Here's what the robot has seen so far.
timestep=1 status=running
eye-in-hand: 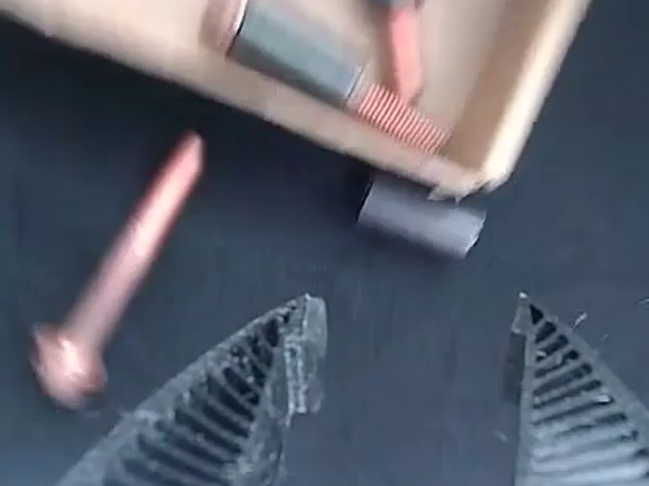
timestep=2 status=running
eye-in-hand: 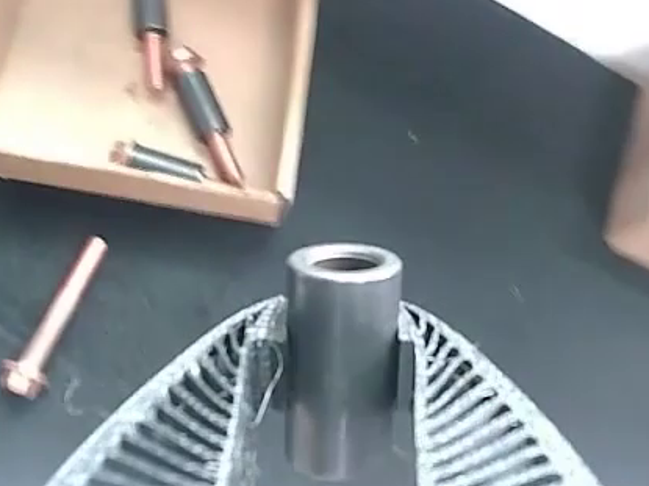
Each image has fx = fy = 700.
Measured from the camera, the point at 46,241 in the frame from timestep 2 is 34.6 centimetres away.
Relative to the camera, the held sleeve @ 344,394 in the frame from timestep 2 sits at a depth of 12.7 centimetres.
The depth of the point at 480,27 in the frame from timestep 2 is 43.0 centimetres.
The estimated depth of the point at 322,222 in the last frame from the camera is 37.4 centimetres.
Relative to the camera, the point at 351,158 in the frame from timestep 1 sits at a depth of 20.6 centimetres.
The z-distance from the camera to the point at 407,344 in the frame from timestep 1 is 21.4 centimetres.
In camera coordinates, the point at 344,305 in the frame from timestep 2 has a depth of 12.1 centimetres.
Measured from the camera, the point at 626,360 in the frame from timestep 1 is 21.8 centimetres away.
